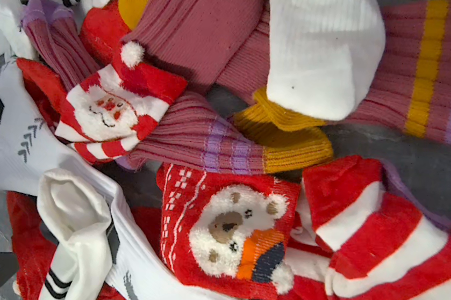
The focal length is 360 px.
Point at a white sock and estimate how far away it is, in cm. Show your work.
Location: (328, 37)
Endpoints: (270, 15), (377, 4)
Apparent span = √((377 - 270)² + (15 - 4)²) = 108 px
Physical span ≈ 5.8 cm
Depth = focal length × physical span / apparent span = 360 × 5.8 / 108 = 19.3 cm
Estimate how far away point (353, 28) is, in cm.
20.1
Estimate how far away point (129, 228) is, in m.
0.260
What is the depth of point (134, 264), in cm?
27.7
